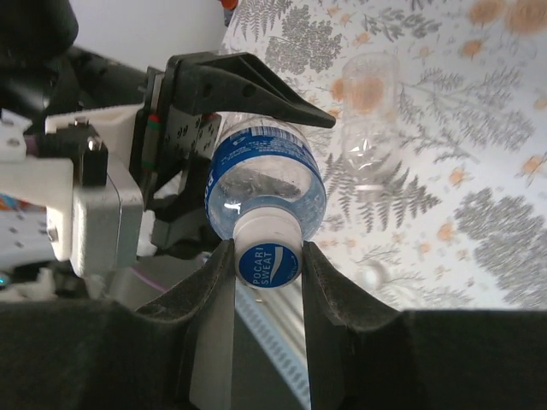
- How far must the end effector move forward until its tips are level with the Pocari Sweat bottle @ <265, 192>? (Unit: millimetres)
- 26 mm
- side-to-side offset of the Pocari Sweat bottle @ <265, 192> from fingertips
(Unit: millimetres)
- Left by 3 mm
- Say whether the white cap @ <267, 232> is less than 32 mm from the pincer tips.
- Yes
